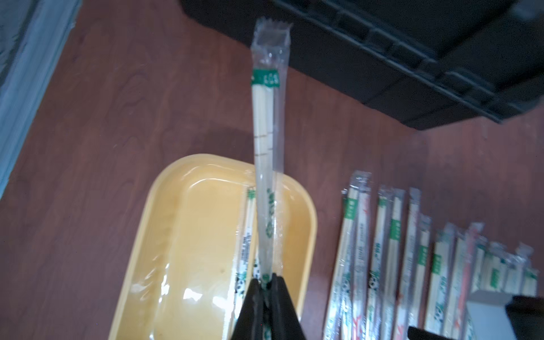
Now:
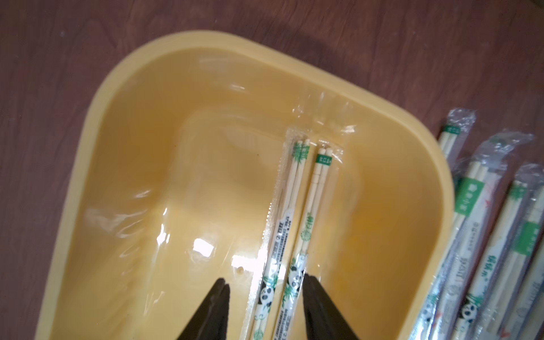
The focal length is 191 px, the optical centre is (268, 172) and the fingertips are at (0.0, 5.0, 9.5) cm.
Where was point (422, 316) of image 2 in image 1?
[343, 289]
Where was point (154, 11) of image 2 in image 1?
[165, 129]
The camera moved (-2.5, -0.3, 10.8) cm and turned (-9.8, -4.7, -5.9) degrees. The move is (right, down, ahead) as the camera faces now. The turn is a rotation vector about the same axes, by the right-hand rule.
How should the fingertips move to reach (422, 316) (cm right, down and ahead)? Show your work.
In image 1: (343, 289)
Lens distortion: small
With the camera's turn undone = (343, 289) rotated by (9.8, 4.7, 5.9) degrees = (344, 258)
Shift in x = 344 − 422 = -78 px
Pixels from centre = 344 − 268 = 76 px
Depth = (focal length × move right − pixels from centre × move ahead) / shift = (191 × (-2.5) − 76 × 10.8) / (-78) = (-477.5 − 820.8) / (-78) = -1298.3 / (-78) = 16.6 cm
Right of the camera ≈ 13.4 cm
Down from the camera ≈ 11.8 cm
Offset = (right, down, depth) − fingertips = (13.4, 11.8, 16.6) − (0.0, 5.0, 9.5) = (13.4, 6.8, 7.1) cm
Is that point where the fingertips would close? no
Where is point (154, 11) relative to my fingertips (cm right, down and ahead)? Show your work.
In image 1: (165, 129)
Lens distortion: small
With the camera's turn undone = (165, 129) rotated by (9.8, 4.7, 5.9) degrees = (186, 85)
Shift in y = 85 − 11 = 74 px
Pixels from centre = 85 − 172 = -87 px
Depth = (focal length × move down − pixels from centre × move ahead) / shift = (191 × (-0.3) − (-87) × 10.8) / 74 = (-57.3 − (-939.6)) / 74 = 882.3 / 74 = 11.9 cm
Right of the camera ≈ -7.1 cm
Down from the camera ≈ -9.5 cm
Offset = (right, down, depth) − fingertips = (-7.1, -9.5, 11.9) − (0.0, 5.0, 9.5) = (-7.1, -14.5, 2.4) cm
Is that point where the fingertips would close? no
